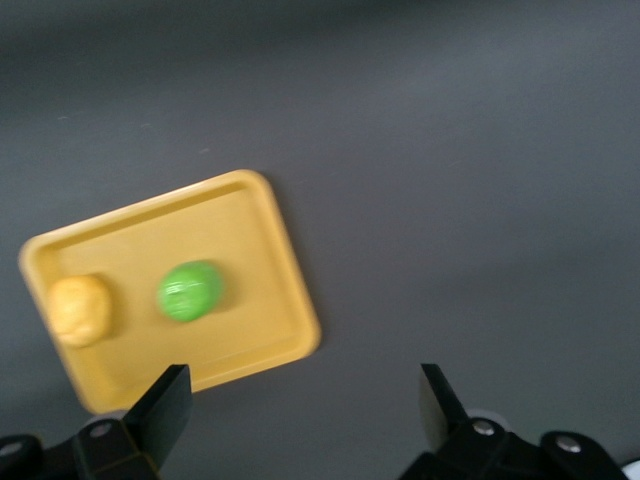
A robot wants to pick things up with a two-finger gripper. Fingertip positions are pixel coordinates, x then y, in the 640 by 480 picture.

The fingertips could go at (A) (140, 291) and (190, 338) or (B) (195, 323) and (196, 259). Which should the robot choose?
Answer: B

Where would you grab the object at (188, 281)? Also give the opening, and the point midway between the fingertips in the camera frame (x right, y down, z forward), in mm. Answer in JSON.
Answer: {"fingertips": [[166, 265], [216, 313]], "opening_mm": 90, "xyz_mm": [-173, 64, 510]}

